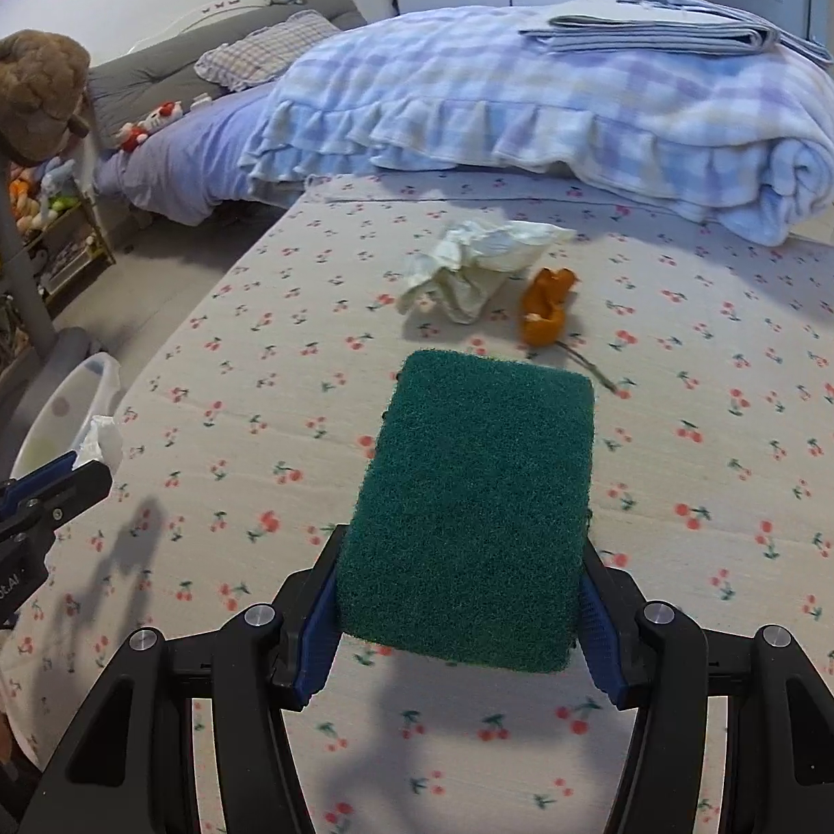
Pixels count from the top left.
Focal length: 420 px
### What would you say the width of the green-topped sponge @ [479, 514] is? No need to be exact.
Looks like 6 cm.

